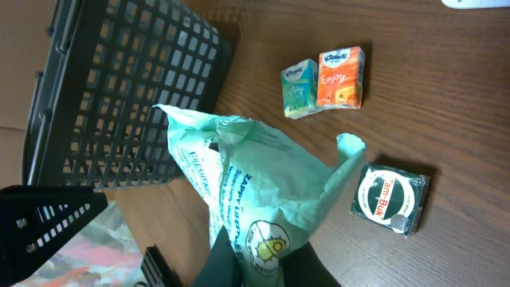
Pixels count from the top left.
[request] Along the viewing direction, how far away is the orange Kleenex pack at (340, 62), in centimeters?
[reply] 32.0
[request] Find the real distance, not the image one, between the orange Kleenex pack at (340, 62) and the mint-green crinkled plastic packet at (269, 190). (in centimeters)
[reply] 29.5
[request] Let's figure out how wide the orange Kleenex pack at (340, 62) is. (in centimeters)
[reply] 5.2
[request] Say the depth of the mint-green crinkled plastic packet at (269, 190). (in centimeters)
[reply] 6.8
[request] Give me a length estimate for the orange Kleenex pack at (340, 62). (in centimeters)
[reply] 7.7
